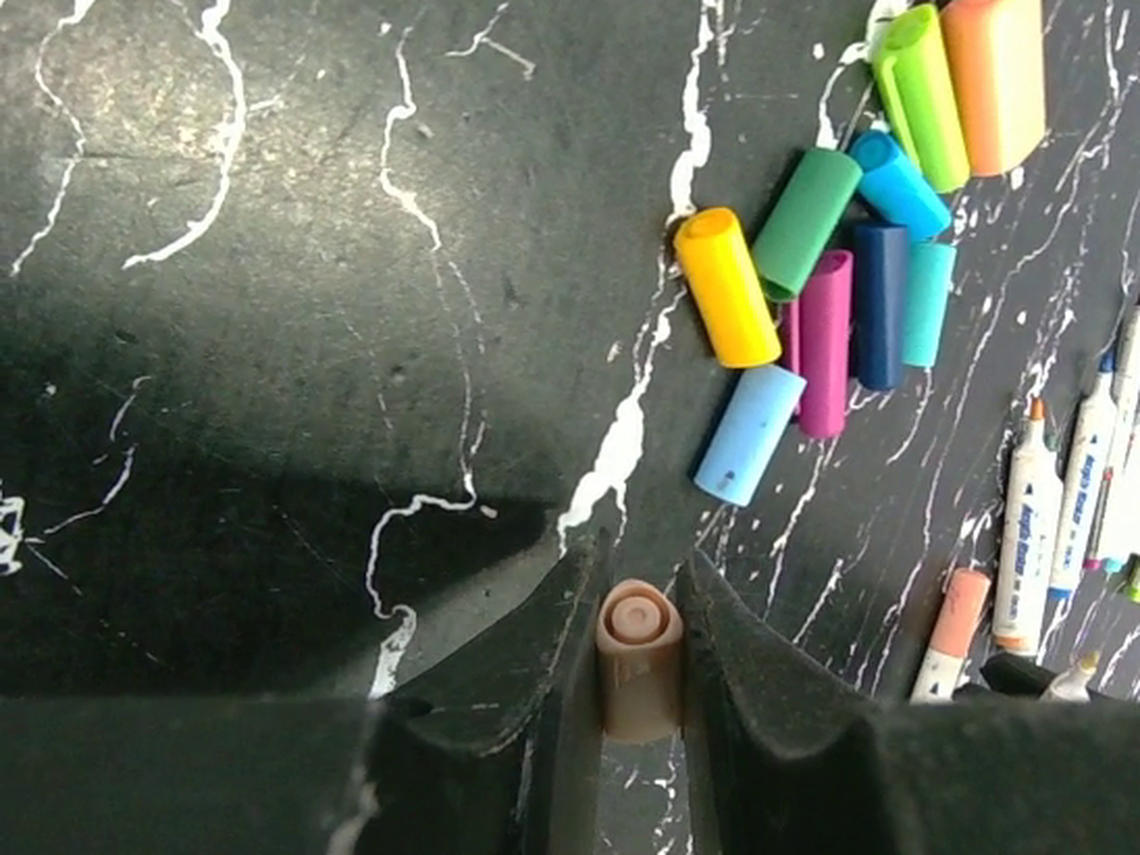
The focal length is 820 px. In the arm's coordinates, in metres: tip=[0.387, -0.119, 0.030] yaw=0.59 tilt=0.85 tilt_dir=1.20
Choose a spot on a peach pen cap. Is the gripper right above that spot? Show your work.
Peach pen cap: pixel (639, 629)
Spot straight below the gripper: (587, 529)
Offset right in the image: about -0.019 m (as if seen from straight overhead; perspective puts the point's pixel right of the landing spot)
Offset up in the image: about 0.006 m (as if seen from straight overhead; perspective puts the point's pixel below the landing spot)
Image right, in the arm's axes = (cos(yaw), sin(yaw)) = (cos(0.59), sin(0.59)) = (0.831, 0.556)
Image up, in the arm's axes = (-sin(yaw), cos(yaw)) = (-0.556, 0.831)
Move = offset right * image right + offset up * image up = -0.019 * (0.831, 0.556) + 0.006 * (-0.556, 0.831) = (-0.019, -0.006) m
Goal = tip + move = (0.387, -0.119) + (-0.019, -0.006) = (0.368, -0.125) m
Distance to move = sqrt((-0.019)^2 + (-0.006)^2) = 0.01992 m
Lined up (within 0.02 m)? 0.01992 < 0.02, so yes
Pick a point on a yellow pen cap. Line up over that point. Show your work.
Yellow pen cap: pixel (710, 244)
Spot straight below the gripper: (587, 529)
Offset right in the image: about 0.023 m
Offset up in the image: about 0.053 m
Image right, in the arm's axes = (cos(yaw), sin(yaw)) = (cos(0.59), sin(0.59)) = (0.831, 0.556)
Image up, in the arm's axes = (-sin(yaw), cos(yaw)) = (-0.556, 0.831)
Move = offset right * image right + offset up * image up = 0.023 * (0.831, 0.556) + 0.053 * (-0.556, 0.831) = (-0.010, 0.057) m
Goal = tip + move = (0.387, -0.119) + (-0.010, 0.057) = (0.377, -0.062) m
Distance to move = sqrt((-0.010)^2 + 0.057^2) = 0.058 m
Lined up already (within 0.02 m)? 0.058 >= 0.02, so no
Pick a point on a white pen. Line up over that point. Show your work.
White pen: pixel (1084, 477)
Spot straight below the gripper: (587, 529)
Offset right in the image: about 0.243 m
Offset up in the image: about -0.064 m (as if seen from straight overhead; perspective puts the point's pixel above the landing spot)
Image right, in the arm's axes = (cos(yaw), sin(yaw)) = (cos(0.59), sin(0.59)) = (0.831, 0.556)
Image up, in the arm's axes = (-sin(yaw), cos(yaw)) = (-0.556, 0.831)
Move = offset right * image right + offset up * image up = 0.243 * (0.831, 0.556) + (-0.064) * (-0.556, 0.831) = (0.238, 0.082) m
Goal = tip + move = (0.387, -0.119) + (0.238, 0.082) = (0.625, -0.037) m
Distance to move = sqrt(0.238^2 + 0.082^2) = 0.252 m
Lined up already (within 0.02 m)? 0.252 >= 0.02, so no
